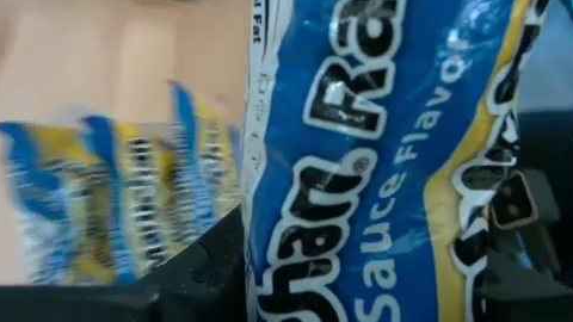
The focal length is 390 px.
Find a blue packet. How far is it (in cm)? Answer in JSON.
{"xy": [399, 5], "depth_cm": 5.3}
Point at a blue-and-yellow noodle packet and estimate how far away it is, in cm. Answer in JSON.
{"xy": [57, 173], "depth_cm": 19.7}
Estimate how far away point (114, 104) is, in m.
0.33
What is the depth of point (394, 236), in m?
0.06
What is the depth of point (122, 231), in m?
0.21
